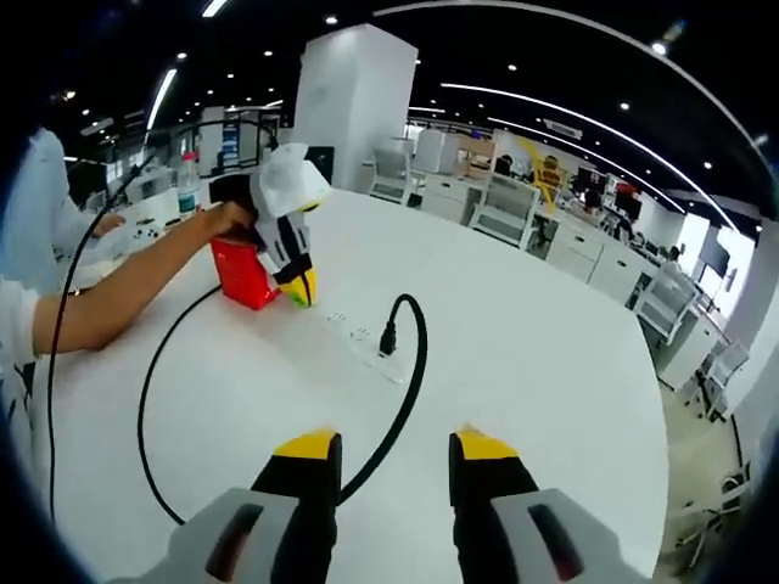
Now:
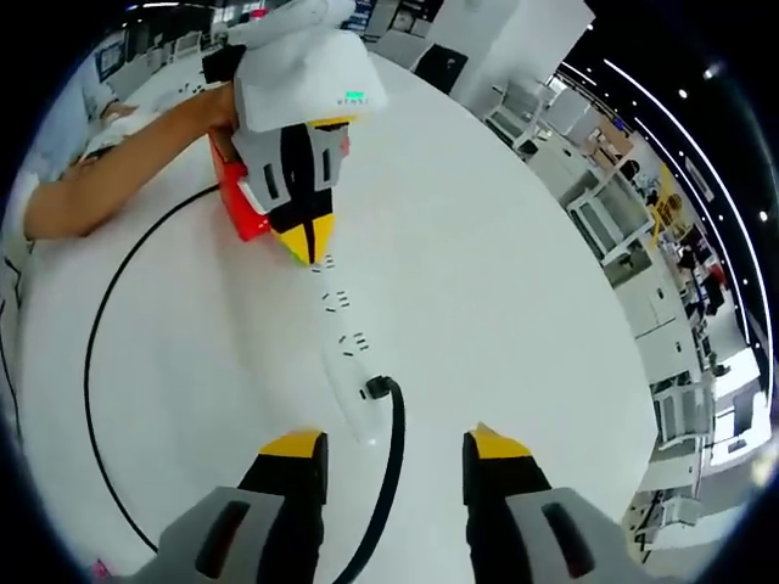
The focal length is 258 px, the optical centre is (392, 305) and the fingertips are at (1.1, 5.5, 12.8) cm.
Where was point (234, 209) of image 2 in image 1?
[245, 289]
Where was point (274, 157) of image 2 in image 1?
[277, 236]
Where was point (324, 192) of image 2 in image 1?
[305, 255]
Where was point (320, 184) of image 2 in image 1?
[302, 250]
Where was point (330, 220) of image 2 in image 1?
[315, 269]
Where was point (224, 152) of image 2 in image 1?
[240, 242]
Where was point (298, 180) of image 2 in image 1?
[291, 248]
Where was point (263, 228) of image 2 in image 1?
[267, 298]
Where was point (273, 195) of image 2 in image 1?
[282, 258]
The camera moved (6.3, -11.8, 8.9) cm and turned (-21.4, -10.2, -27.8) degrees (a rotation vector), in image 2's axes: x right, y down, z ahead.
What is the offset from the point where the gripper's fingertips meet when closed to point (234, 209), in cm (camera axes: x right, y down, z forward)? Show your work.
Match in image 1: (245, 289)
Lens distortion: too large to triangulate
Estimated depth ≈ 18.3 cm
Right of the camera ≈ -13.9 cm
Down from the camera ≈ -8.4 cm
From the fingertips = (right, down, depth) − fingertips = (-13.9, -8.4, 18.3) − (1.1, 5.5, 12.8) = (-15.0, -13.9, 5.5) cm
Between the fingers? no
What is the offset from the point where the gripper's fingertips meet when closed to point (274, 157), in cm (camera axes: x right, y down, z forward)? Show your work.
Match in image 1: (277, 236)
Lens distortion: too large to triangulate
Estimated depth ≈ 13.4 cm
Right of the camera ≈ -7.7 cm
Down from the camera ≈ -9.6 cm
From the fingertips = (right, down, depth) − fingertips = (-7.7, -9.6, 13.4) − (1.1, 5.5, 12.8) = (-8.8, -15.1, 0.6) cm
Between the fingers? no
